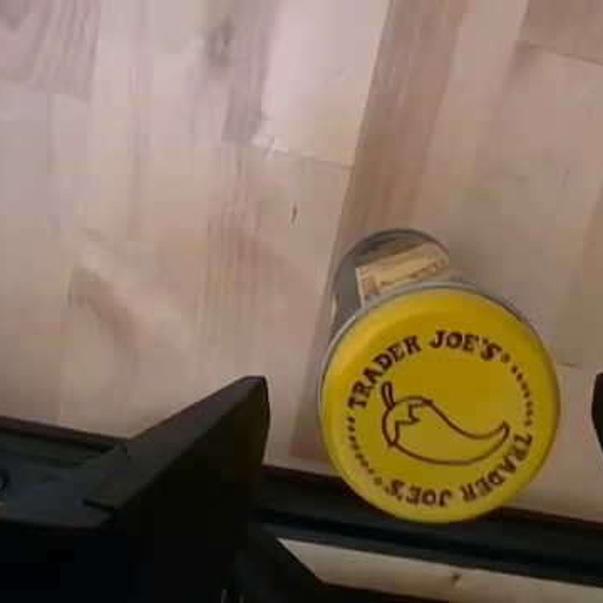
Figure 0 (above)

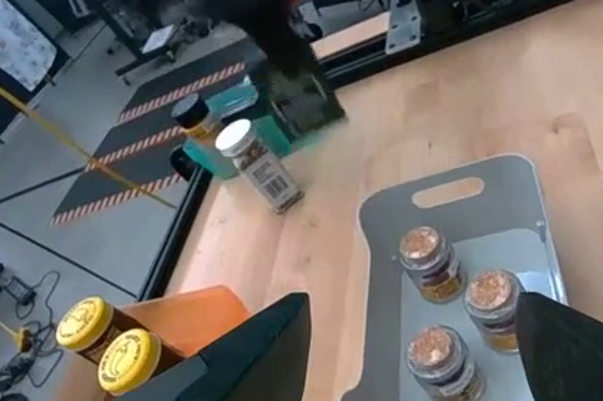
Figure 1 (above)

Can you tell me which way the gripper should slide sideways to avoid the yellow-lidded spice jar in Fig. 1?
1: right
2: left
1
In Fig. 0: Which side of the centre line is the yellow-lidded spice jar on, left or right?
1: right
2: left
1
